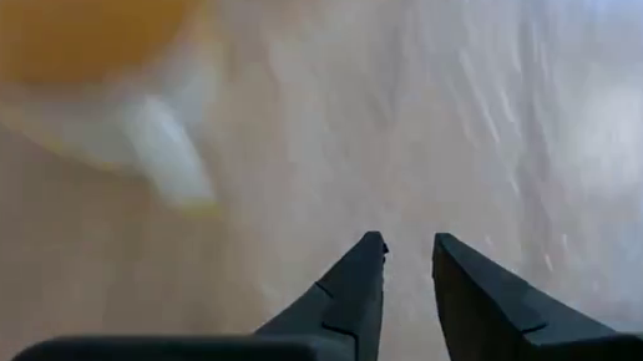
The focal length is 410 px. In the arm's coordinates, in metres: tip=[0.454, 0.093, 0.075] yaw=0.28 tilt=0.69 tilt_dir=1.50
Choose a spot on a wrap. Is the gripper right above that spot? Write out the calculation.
Wrap: at (581, 111)
Going straight down, the gripper lands at: (356, 276)
Gap right in the picture ≈ 0.141 m
Gap up in the picture ≈ 0.104 m
Picture right, in the arm's axes = (cos(yaw), sin(yaw)) = (cos(0.28), sin(0.28)) = (0.961, 0.276)
Picture up, in the arm's axes = (-sin(yaw), cos(yaw)) = (-0.276, 0.961)
Move = gap right · picture right + gap up · picture up = 0.141 · (0.961, 0.276) + 0.104 · (-0.276, 0.961) = (0.107, 0.139) m
New position = tip + move = (0.454, 0.093) + (0.107, 0.139) = (0.561, 0.232) m
Length of the move = √(0.107² + 0.139²) = 0.175 m
Lined up (within 0.02 m)? 0.175 ≥ 0.02, so no
